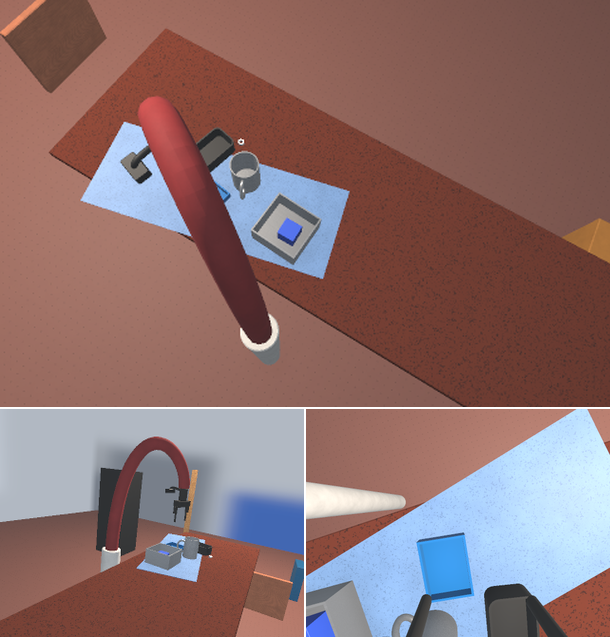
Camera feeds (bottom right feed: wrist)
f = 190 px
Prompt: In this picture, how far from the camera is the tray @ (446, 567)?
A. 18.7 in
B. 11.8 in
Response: B

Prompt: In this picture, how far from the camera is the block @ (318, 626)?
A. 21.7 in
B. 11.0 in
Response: B

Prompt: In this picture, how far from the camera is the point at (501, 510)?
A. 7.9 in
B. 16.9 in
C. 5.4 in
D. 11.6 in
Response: D

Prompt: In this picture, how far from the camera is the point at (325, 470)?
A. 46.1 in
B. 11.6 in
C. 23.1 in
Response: A

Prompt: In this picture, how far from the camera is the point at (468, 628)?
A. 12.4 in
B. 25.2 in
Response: A

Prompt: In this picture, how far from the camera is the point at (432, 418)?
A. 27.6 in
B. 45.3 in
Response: B

